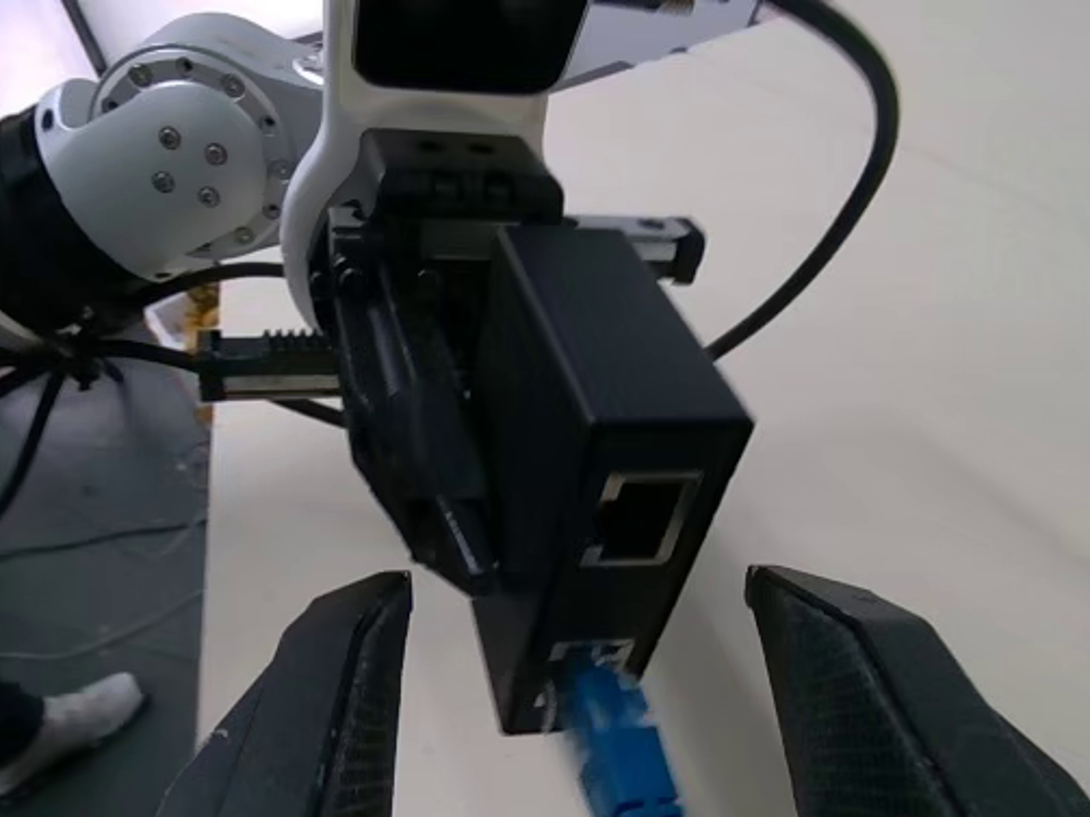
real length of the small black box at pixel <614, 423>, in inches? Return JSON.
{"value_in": 2}
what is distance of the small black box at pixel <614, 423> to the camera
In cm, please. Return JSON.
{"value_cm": 9}
